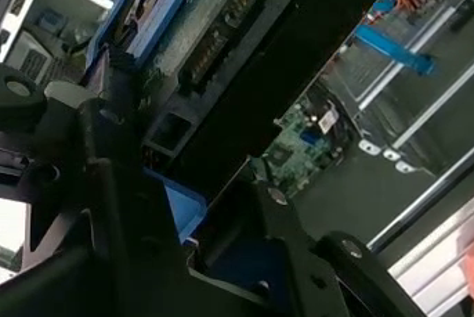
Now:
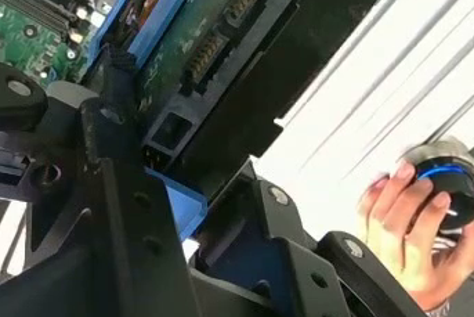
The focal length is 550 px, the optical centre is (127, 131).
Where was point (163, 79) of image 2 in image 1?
moved
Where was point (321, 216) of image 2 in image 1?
[438, 257]
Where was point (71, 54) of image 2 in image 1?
hidden
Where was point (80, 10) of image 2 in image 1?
hidden
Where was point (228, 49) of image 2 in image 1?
moved
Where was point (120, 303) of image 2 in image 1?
on the gripper
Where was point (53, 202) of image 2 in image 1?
on the gripper
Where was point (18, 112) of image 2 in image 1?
on the gripper
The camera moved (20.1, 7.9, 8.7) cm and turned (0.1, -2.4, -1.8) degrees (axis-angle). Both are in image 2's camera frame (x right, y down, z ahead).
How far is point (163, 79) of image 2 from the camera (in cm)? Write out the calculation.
Match in image 1: it moved, so can't triangulate
Estimated depth ≈ 13.2 cm
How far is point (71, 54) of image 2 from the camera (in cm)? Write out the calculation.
Match in image 1: hidden, so can't triangulate
Estimated depth ≈ 46.3 cm
